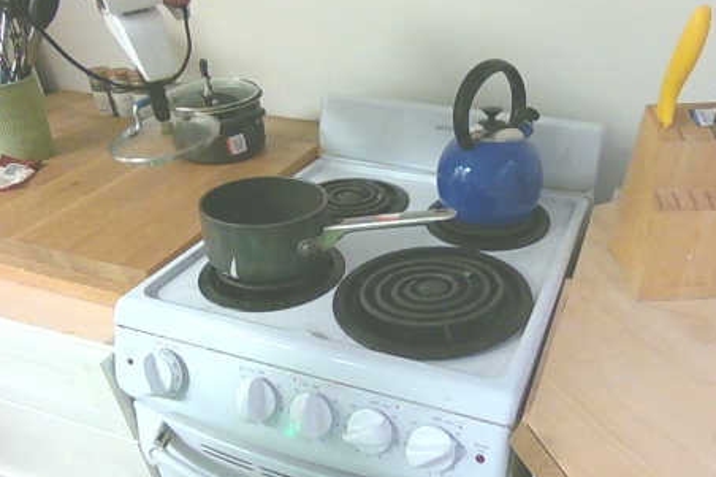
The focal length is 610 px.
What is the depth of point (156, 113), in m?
0.854
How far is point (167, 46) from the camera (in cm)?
72.7
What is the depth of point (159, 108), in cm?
85.2
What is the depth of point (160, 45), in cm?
72.3
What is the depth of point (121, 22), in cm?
69.5
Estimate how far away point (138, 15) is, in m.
0.703
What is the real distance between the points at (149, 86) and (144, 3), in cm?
14.3
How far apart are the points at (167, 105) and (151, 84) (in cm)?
3.9
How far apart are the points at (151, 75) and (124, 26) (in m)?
0.059
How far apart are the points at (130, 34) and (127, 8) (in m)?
0.027
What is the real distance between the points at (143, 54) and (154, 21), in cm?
4.0
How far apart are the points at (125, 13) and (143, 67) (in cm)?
5.9
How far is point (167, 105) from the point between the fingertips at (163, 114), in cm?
2.1
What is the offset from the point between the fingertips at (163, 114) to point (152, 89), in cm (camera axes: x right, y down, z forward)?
0.4, -2.2, -4.3
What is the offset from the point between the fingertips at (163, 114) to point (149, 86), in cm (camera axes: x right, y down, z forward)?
0.2, -2.5, -4.9
